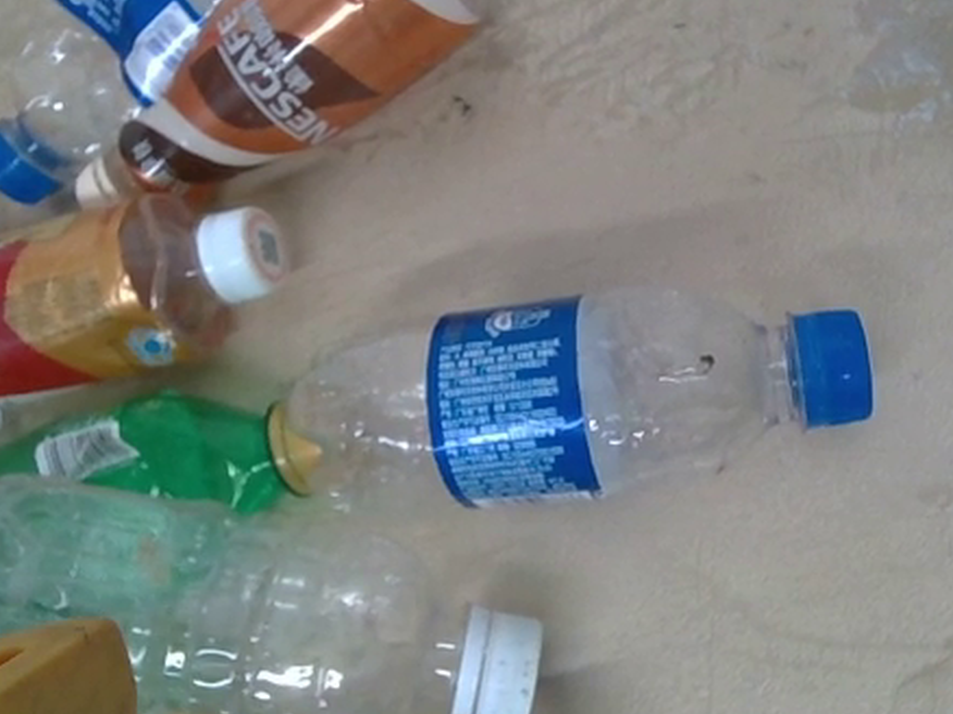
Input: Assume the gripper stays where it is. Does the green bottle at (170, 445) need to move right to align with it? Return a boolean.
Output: True
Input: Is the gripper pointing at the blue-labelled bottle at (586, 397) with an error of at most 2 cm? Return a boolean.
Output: False
